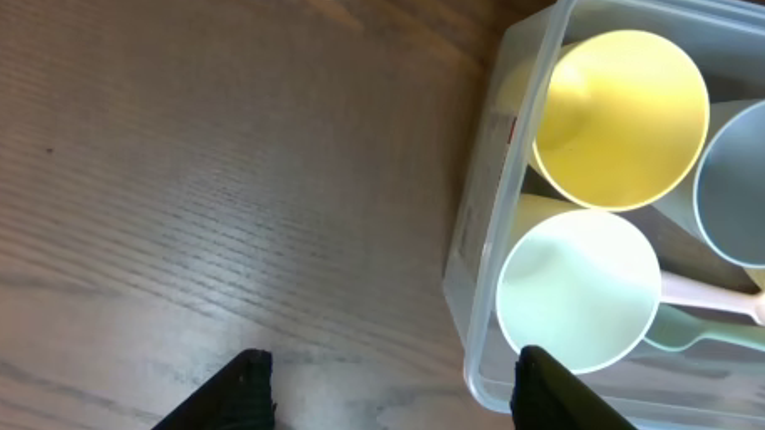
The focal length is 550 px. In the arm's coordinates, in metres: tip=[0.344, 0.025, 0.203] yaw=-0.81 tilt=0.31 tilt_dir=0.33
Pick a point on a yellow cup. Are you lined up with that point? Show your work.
Yellow cup: pixel (623, 122)
Where the gripper would land: (329, 177)
Error right in the picture ~ 0.146 m
Error up in the picture ~ 0.033 m
Picture right, in the arm's axes = (cos(yaw), sin(yaw)) = (cos(-0.81), sin(-0.81)) = (0.689, -0.724)
Picture up, in the arm's axes = (-sin(yaw), cos(yaw)) = (0.724, 0.689)
Move = error right * picture right + error up * picture up = 0.146 * (0.689, -0.724) + 0.033 * (0.724, 0.689) = (0.124, -0.083) m
New position = tip + move = (0.344, 0.025) + (0.124, -0.083) = (0.468, -0.058) m
Distance to move = sqrt(0.124**2 + (-0.083)**2) = 0.149 m
Lined up (within 0.02 m)? 0.149 >= 0.02, so no
